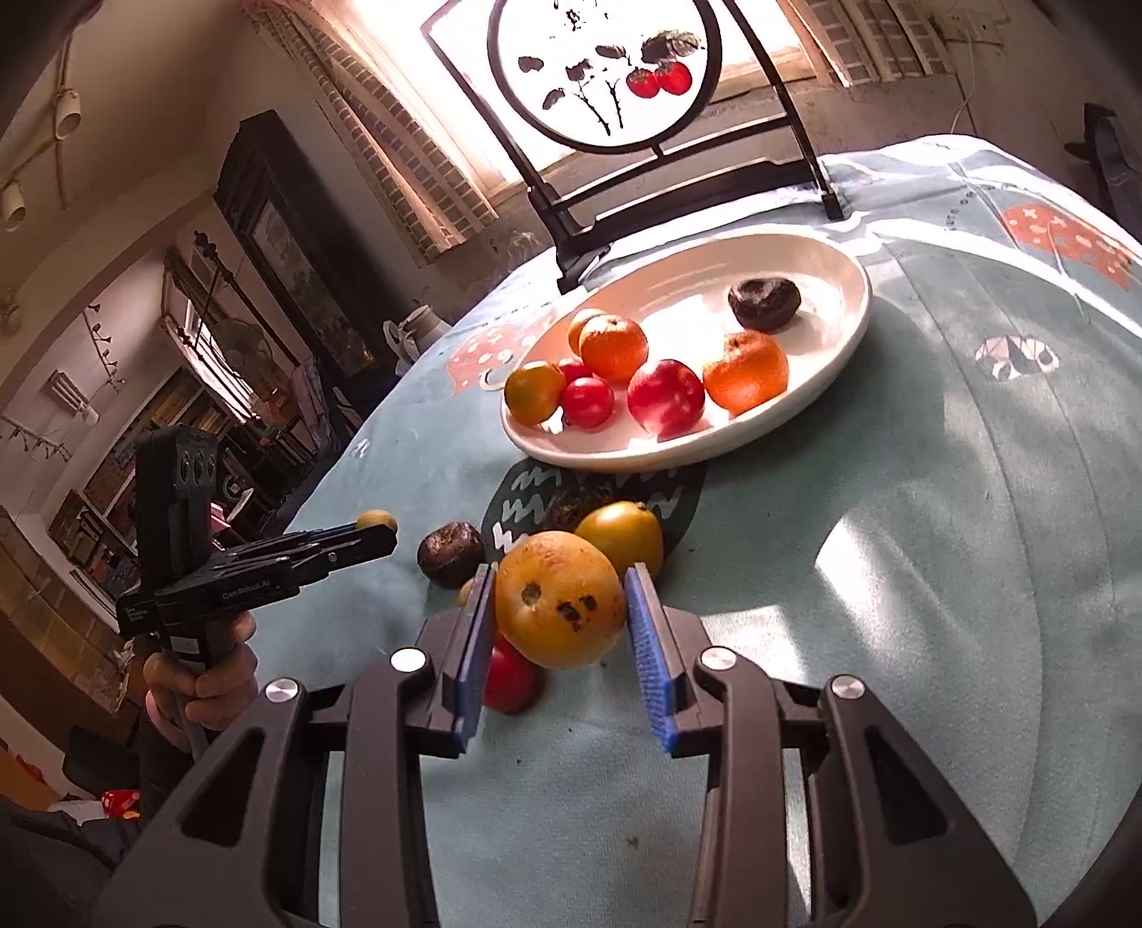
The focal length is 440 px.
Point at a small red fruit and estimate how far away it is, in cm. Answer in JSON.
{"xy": [664, 394], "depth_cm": 20.4}
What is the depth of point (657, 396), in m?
0.206
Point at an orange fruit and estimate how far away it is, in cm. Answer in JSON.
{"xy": [751, 372], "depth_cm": 18.5}
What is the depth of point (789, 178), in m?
0.372
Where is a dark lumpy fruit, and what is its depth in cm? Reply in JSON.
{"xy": [763, 304], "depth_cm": 23.7}
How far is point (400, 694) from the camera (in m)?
0.067
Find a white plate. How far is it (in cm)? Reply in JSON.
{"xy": [676, 298], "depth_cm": 34.3}
